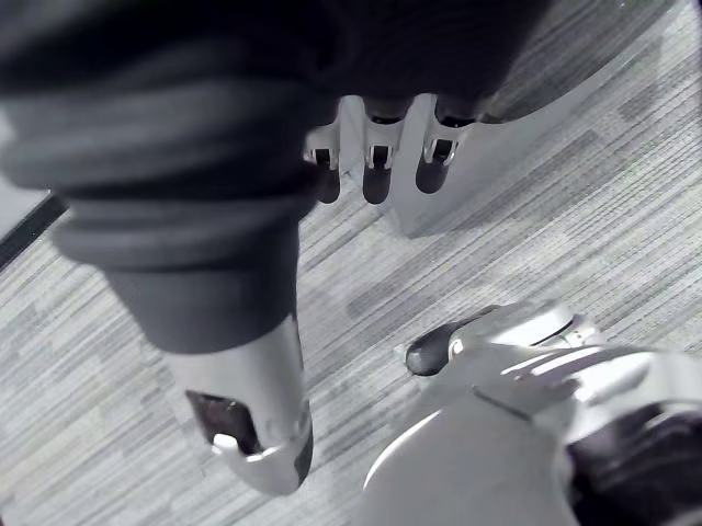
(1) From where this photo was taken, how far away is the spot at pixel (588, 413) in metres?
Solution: It's roughly 0.088 metres from the lens.
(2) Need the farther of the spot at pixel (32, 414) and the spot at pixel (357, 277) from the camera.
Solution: The spot at pixel (32, 414) is further.
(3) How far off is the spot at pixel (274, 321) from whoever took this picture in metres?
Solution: 0.061 metres or so.
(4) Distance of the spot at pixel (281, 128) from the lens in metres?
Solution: It's roughly 0.046 metres from the lens.
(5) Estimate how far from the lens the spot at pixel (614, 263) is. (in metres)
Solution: The depth is 0.552 metres.
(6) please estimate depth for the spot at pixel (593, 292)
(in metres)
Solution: Estimated at 0.553 metres.
